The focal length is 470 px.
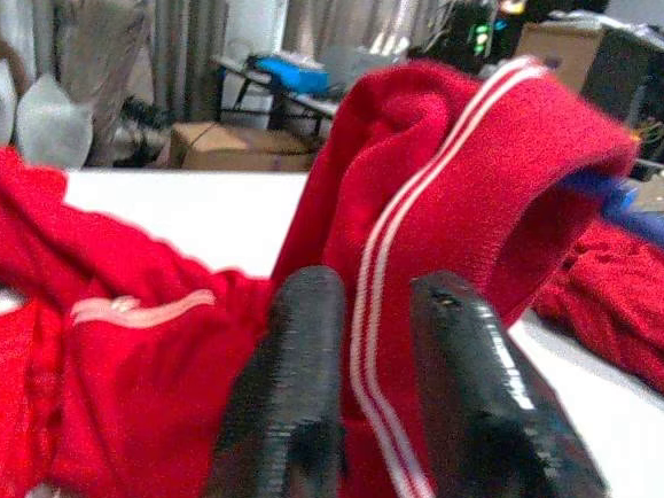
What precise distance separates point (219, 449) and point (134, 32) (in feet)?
3.987

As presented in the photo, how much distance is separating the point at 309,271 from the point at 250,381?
30 mm

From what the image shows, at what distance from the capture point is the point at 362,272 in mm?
144

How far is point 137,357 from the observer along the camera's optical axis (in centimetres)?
24.1

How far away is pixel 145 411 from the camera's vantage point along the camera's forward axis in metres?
0.220

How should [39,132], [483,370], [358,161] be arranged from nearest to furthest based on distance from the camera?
[483,370]
[358,161]
[39,132]

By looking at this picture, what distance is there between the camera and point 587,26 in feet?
3.466

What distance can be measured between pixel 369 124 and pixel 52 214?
239 mm

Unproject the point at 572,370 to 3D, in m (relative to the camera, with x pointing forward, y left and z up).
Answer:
(0.378, -0.198, -0.100)

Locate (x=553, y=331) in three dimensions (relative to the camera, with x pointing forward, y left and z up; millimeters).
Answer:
(432, -207, -77)

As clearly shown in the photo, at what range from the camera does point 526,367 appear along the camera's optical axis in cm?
6.6

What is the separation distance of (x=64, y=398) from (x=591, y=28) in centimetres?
122.7

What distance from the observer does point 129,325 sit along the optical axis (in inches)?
10.20

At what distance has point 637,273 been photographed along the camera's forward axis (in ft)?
1.430

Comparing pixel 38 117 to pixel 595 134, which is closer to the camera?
pixel 595 134

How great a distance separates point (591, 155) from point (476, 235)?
0.037m

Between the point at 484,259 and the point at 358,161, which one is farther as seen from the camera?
the point at 358,161

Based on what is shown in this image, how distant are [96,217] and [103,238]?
33mm

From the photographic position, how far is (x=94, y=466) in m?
0.196

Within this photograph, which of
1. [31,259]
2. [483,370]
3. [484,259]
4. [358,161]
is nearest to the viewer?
[483,370]

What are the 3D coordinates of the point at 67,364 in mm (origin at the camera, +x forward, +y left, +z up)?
(236, 134, -58)

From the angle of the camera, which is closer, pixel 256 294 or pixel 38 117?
pixel 256 294

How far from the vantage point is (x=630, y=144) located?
0.133 meters
